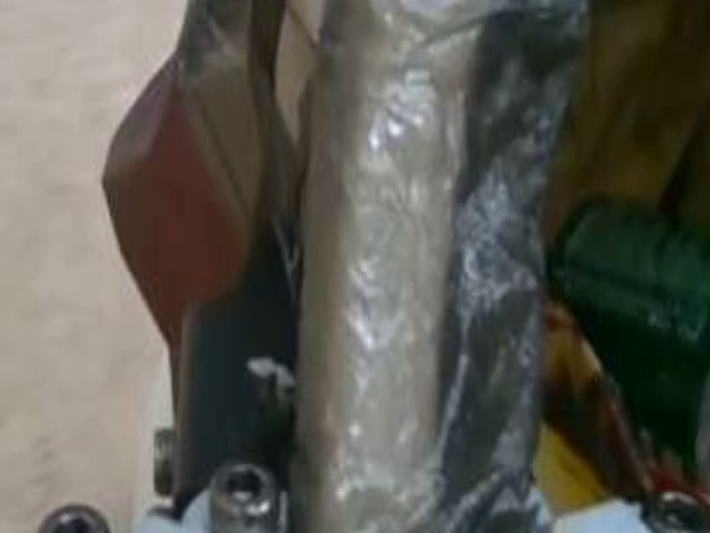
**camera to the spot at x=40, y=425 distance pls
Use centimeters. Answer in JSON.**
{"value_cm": 49.3}

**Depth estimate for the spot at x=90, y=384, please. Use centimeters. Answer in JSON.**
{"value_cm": 51.3}

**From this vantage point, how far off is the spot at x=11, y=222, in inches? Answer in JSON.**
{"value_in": 21.8}

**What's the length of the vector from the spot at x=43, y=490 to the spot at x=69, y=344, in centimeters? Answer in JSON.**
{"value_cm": 7.9}

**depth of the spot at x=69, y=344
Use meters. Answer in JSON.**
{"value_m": 0.522}

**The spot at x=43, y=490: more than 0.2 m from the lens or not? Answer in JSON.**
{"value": true}

